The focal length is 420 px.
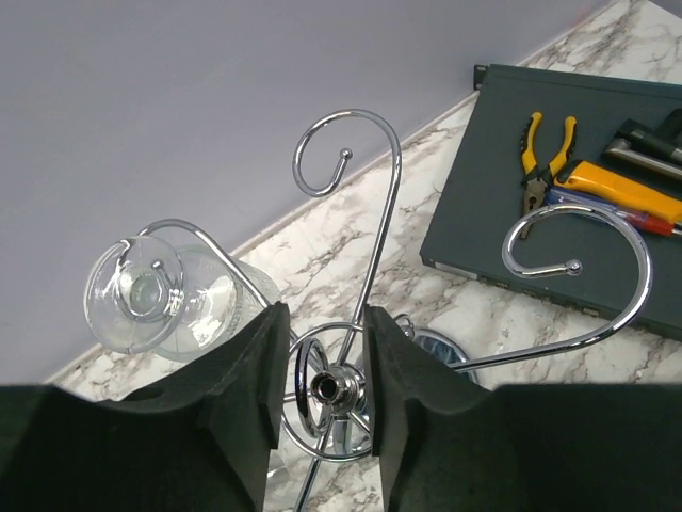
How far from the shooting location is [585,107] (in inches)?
19.65

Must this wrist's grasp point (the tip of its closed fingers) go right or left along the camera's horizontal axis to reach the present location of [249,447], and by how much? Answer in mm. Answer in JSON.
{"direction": "left", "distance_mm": 18}

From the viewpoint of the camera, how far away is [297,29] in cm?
40.2

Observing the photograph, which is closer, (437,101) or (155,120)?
(155,120)

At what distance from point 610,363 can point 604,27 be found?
0.474 metres

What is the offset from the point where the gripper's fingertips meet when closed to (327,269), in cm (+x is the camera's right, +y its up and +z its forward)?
(-1.6, 0.8, 40.9)

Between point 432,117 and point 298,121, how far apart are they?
0.214m

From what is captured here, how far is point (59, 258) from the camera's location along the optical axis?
0.466 m

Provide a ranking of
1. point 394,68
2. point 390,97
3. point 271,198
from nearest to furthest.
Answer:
point 394,68 → point 390,97 → point 271,198

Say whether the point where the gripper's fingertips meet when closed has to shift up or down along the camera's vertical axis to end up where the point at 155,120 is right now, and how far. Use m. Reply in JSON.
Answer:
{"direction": "up", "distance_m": 0.155}

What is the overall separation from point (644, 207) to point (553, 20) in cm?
32.2

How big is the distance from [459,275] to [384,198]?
0.150 meters

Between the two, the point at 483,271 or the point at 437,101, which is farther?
the point at 437,101

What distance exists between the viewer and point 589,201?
0.440 metres

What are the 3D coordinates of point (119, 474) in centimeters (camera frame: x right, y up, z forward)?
(-2.9, -2.7, 5.3)

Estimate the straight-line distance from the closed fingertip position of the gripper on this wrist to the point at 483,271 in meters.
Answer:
0.352

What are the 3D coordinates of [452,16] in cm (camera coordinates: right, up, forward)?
(12.6, 28.6, 48.4)

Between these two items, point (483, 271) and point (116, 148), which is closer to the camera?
point (116, 148)

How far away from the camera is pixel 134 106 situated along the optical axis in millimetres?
380

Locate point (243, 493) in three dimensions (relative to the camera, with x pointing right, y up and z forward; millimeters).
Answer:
(-24, -56, 100)

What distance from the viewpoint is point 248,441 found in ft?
0.348

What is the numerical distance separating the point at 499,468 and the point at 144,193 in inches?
19.27

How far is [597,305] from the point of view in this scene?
42.1cm

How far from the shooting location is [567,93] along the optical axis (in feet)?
1.681

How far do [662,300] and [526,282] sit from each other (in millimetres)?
125

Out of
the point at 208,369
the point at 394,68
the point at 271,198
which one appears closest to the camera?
the point at 208,369

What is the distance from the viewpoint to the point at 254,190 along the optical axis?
0.544 meters
